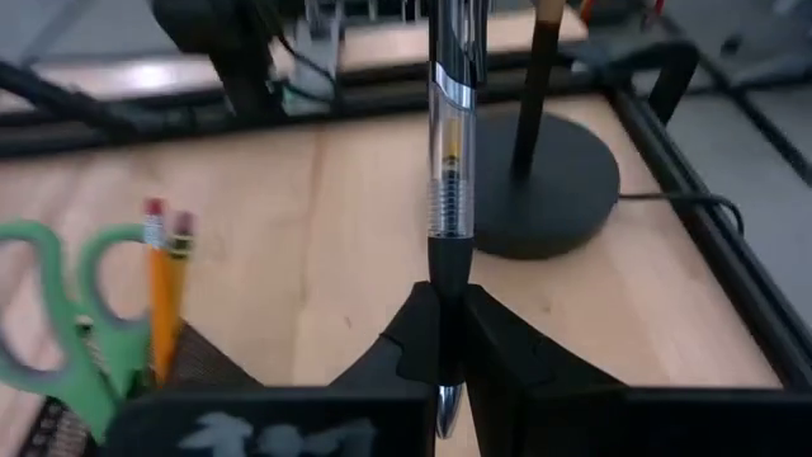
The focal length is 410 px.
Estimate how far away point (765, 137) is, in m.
1.456
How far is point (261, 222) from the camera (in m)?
0.355
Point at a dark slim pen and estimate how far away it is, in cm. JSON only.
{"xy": [447, 89], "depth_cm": 9.6}
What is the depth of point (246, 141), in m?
0.423
